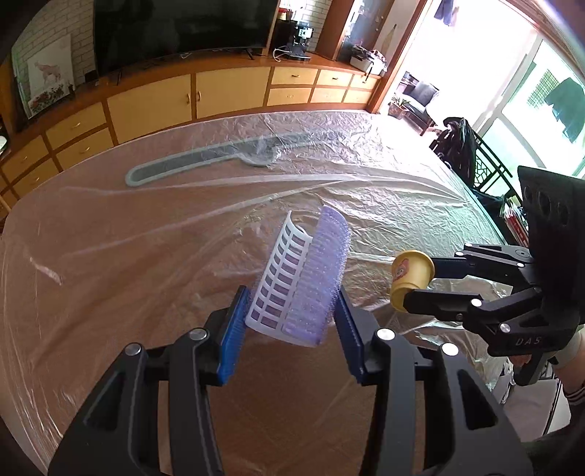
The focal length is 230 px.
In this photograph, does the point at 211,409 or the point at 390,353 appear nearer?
the point at 390,353

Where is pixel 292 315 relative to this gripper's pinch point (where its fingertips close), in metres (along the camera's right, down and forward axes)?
(0.001, -0.003, -0.041)

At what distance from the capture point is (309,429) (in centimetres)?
10.9

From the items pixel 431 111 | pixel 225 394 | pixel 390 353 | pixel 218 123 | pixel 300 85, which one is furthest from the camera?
pixel 431 111

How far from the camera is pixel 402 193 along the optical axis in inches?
10.01

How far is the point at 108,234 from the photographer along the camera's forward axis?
141 mm

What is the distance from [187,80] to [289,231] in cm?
149.9

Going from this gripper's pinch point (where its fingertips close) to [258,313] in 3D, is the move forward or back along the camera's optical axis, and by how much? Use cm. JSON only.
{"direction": "back", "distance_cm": 3.9}

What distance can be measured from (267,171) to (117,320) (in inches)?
7.28

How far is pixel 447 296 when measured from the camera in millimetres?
110

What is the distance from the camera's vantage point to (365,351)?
0.069 meters

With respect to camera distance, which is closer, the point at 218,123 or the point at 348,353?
the point at 348,353

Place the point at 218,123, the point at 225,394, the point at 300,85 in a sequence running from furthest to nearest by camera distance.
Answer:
the point at 300,85 > the point at 218,123 > the point at 225,394

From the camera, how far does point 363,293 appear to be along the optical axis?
0.561ft

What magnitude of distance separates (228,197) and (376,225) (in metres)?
0.143

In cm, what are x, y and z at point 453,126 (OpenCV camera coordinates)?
(135.2, -92.8, 131.2)

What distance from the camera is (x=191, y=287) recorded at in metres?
0.142

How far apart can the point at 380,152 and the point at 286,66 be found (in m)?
1.581

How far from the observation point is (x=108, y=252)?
0.134 metres

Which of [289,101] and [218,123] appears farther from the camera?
[289,101]

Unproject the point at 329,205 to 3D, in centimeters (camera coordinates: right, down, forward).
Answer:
(3.7, -3.2, 20.9)

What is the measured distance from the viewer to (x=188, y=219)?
16.7cm

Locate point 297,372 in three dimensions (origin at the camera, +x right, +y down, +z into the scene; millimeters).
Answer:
(5, 87, 130)

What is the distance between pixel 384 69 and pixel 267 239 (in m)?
2.622

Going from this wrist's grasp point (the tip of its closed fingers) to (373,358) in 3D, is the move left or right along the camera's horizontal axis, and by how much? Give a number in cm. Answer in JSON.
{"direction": "right", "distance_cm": 2.9}

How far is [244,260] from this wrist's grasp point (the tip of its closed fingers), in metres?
0.049

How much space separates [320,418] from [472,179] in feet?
7.285
